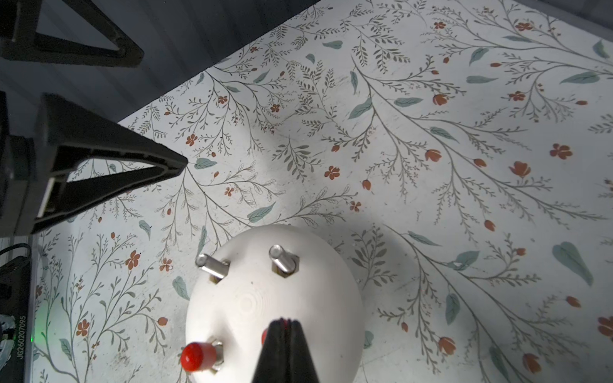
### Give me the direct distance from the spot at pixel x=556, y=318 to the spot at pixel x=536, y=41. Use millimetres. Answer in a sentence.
That's roughly 289 mm.

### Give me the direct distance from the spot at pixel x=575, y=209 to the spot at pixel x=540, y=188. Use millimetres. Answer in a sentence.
That's roughly 27 mm.

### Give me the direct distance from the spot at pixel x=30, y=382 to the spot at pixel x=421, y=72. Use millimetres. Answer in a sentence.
That's roughly 537 mm.

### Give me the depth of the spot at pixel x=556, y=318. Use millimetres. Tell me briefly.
Approximately 208 mm.

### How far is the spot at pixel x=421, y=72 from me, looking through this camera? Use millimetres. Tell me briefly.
Approximately 334 mm.

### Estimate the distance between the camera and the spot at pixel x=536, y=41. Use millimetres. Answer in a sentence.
I'd say 323 mm.

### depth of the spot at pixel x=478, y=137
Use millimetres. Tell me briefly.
Somewhere near 282 mm.

